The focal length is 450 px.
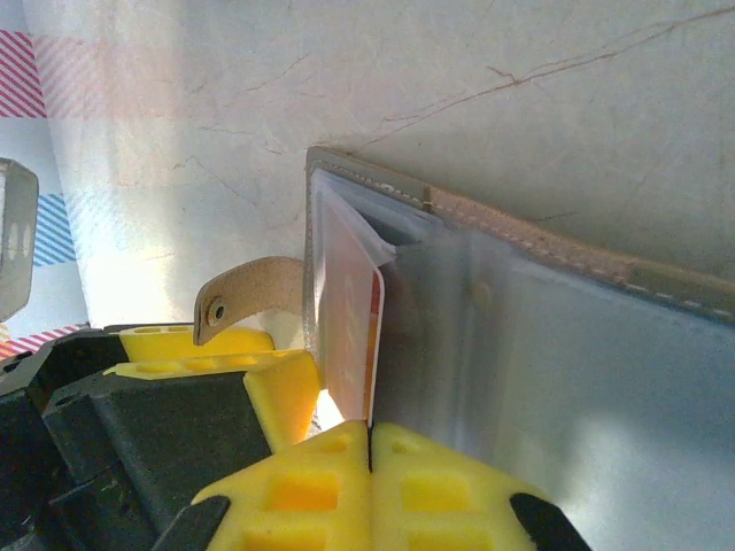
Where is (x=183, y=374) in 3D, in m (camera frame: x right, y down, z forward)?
(-0.048, 0.026, 0.120)

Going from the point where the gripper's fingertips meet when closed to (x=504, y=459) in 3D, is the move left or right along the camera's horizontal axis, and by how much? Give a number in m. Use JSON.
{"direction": "right", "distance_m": 0.033}

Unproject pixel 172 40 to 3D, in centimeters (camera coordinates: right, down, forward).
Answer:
(-8.6, -10.8, 20.3)

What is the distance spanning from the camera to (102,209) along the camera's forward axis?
1.207 feet

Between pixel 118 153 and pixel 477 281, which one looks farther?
pixel 118 153

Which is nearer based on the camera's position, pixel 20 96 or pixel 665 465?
pixel 665 465

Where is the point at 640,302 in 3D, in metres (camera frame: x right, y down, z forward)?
(0.048, 0.004, 0.078)

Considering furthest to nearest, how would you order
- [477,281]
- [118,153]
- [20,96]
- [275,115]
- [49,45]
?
[20,96] > [49,45] > [118,153] > [275,115] > [477,281]

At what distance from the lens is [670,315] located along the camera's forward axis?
0.075 m

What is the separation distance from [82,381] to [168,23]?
0.165 metres

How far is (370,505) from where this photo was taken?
6.1 cm

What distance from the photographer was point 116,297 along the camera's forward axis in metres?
0.396

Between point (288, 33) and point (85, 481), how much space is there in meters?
0.138

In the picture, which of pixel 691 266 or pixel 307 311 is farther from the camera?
pixel 307 311

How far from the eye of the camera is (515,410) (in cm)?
10.3

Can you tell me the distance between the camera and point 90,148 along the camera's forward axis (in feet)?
1.174

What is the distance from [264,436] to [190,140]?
0.148 m

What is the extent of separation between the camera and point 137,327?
18.8 cm

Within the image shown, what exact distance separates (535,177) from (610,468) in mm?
58

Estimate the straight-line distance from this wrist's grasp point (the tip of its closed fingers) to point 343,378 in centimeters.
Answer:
3.9

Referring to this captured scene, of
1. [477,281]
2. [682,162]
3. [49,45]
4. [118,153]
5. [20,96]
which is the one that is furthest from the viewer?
[20,96]

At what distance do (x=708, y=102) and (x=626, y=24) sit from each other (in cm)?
1.9

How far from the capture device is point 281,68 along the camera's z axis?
0.146 m

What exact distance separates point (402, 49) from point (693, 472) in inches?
4.10

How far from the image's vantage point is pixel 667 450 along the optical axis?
7.7 centimetres

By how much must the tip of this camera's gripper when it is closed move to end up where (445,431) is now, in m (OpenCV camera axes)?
(0.021, 0.006, 0.027)

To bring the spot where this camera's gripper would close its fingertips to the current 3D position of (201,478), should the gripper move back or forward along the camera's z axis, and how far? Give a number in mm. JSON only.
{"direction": "forward", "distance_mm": 26}
